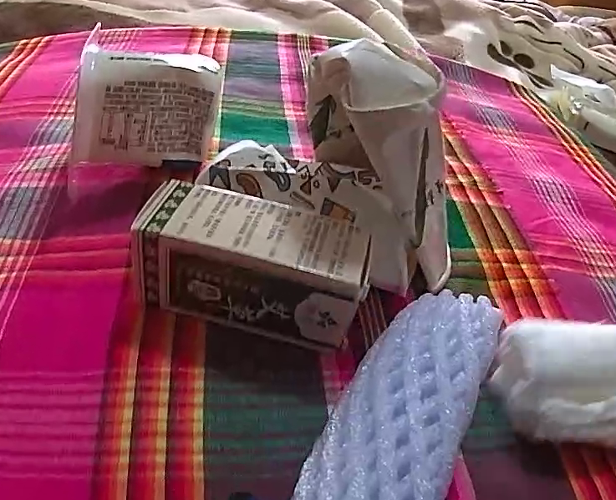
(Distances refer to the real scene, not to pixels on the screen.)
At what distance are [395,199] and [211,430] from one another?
9.0cm

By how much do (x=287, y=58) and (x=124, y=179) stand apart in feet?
0.60

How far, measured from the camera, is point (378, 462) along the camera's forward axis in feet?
0.32

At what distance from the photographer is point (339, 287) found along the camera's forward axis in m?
0.14

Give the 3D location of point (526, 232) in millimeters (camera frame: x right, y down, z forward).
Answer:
(105, -12, 236)

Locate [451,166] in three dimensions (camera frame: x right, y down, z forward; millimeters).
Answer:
(76, -48, 272)

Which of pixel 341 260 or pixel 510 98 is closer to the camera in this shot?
pixel 341 260

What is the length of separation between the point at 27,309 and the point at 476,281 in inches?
6.69

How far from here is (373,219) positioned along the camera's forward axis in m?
0.17

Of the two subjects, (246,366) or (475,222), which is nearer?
(246,366)

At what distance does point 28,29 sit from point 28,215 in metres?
0.42

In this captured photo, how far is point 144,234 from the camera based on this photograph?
5.74 inches

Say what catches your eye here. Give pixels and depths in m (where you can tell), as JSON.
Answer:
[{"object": "crumpled printed paper bag", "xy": [381, 139], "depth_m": 0.148}, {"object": "white plastic packet", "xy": [147, 106], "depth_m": 0.194}, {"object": "lilac foam net sleeve", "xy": [373, 482]}, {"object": "small printed carton", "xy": [256, 260], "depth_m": 0.144}]

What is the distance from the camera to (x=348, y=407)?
11.0 centimetres

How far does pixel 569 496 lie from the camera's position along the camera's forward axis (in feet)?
0.42

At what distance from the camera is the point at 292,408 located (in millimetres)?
142

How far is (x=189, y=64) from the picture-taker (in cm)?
19.8

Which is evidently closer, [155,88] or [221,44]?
[155,88]
